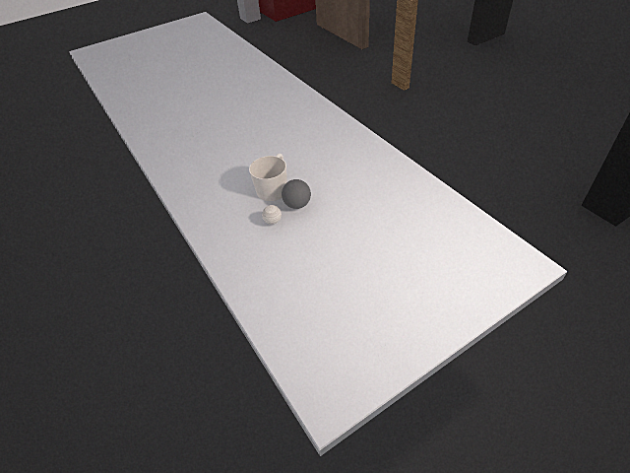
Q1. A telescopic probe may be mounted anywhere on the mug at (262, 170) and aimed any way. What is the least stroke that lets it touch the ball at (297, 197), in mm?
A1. 10 millimetres

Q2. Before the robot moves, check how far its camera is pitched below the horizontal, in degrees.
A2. 47 deg

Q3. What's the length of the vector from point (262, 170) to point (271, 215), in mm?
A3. 157 millimetres

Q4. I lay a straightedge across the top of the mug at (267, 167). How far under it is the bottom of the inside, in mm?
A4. 69 millimetres

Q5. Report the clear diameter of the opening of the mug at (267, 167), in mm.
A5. 82 millimetres

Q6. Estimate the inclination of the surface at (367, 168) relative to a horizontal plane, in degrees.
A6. 0 deg

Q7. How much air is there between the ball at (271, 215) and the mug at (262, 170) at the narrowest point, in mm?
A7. 45 millimetres

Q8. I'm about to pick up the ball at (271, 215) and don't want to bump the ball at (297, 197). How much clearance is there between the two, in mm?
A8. 21 millimetres

